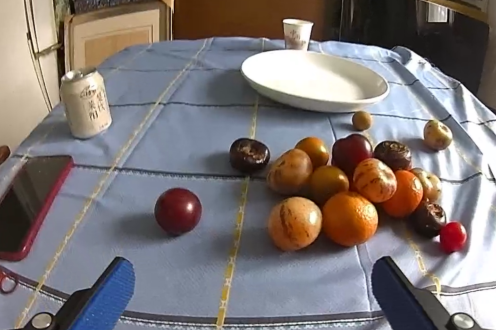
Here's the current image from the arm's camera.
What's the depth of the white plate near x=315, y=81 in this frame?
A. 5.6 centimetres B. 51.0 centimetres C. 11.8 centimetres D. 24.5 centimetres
B. 51.0 centimetres
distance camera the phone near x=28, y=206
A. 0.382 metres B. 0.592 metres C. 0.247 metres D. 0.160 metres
C. 0.247 metres
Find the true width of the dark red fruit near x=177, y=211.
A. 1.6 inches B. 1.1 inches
A. 1.6 inches
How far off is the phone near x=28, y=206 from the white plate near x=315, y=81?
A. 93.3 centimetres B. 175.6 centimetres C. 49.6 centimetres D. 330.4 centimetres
C. 49.6 centimetres
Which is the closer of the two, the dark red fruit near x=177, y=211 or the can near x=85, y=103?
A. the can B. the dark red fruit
B. the dark red fruit
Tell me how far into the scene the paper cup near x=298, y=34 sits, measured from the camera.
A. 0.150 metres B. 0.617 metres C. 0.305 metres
B. 0.617 metres
